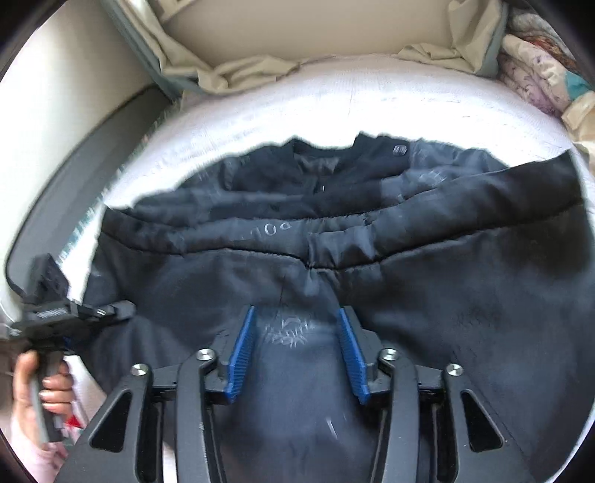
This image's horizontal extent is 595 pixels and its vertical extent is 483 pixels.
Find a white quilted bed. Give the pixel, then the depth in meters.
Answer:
(335,97), 0.400 meters

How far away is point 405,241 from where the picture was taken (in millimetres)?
130

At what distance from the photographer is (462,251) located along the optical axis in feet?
0.37

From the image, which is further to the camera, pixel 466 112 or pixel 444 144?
pixel 466 112

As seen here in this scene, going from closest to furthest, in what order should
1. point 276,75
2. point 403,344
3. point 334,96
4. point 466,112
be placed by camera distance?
point 403,344
point 466,112
point 334,96
point 276,75

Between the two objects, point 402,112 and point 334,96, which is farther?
point 334,96

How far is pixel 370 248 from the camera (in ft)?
0.45

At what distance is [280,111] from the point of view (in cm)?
43.2

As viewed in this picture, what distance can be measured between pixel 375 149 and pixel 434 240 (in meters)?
0.15

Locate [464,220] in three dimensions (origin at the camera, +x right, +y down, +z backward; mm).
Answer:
(105, -22, -114)

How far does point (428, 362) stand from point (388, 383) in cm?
5.1

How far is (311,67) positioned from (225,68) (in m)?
0.33

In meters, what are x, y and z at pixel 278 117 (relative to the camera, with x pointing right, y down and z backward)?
(-0.034, -0.285, -0.414)

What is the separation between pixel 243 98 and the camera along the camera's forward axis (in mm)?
576

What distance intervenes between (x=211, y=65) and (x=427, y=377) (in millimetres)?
1113

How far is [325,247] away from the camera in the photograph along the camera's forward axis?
14.9 centimetres

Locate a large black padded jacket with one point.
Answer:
[335, 238]

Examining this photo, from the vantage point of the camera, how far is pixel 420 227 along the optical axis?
12.6cm

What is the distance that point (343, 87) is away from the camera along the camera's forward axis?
1.385ft
